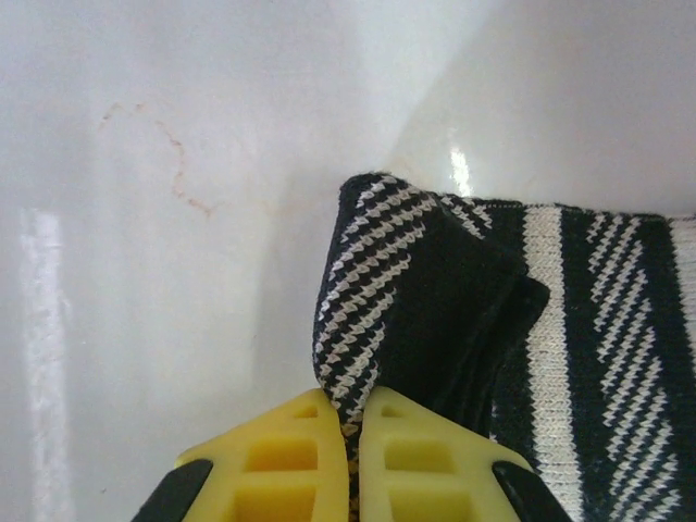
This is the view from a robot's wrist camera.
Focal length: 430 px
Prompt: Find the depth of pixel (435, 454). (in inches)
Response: Depth: 3 in.

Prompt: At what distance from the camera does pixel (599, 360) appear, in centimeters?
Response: I'd say 11 cm.

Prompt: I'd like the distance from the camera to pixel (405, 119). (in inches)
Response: It's about 5 in away.

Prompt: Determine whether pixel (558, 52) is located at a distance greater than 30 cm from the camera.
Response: no

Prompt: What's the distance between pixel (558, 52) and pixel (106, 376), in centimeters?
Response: ~16 cm

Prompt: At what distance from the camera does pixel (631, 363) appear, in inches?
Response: That's 4 in.

